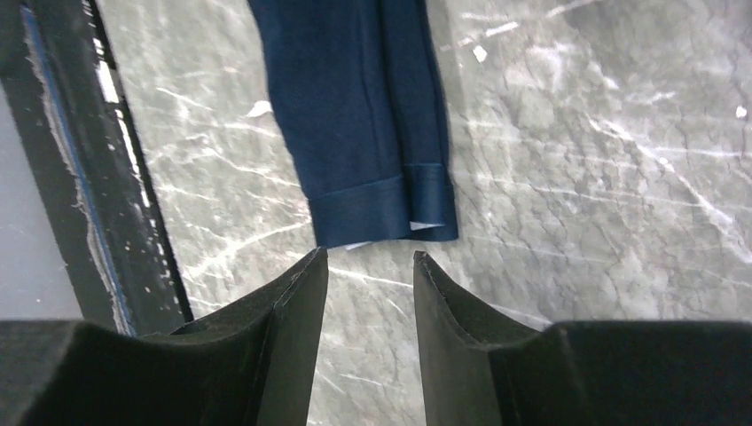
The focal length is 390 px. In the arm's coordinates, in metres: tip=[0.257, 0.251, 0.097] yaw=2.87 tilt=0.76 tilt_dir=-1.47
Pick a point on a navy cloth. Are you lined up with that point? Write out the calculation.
Navy cloth: at (356, 95)
Going straight down, the gripper lands at: (416, 222)
Error right in the picture ~ -0.031 m
Error up in the picture ~ 0.069 m
Picture right, in the arm's axes = (cos(yaw), sin(yaw)) = (cos(2.87), sin(2.87)) = (-0.963, 0.268)
Picture up, in the arm's axes = (-sin(yaw), cos(yaw)) = (-0.268, -0.963)
Move = error right * picture right + error up * picture up = -0.031 * (-0.963, 0.268) + 0.069 * (-0.268, -0.963) = (0.011, -0.075) m
Target = tip + move = (0.257, 0.251) + (0.011, -0.075) = (0.268, 0.176) m
Distance to move = sqrt(0.011**2 + (-0.075)**2) = 0.076 m
Lined up (within 0.02 m)? 0.076 >= 0.02, so no
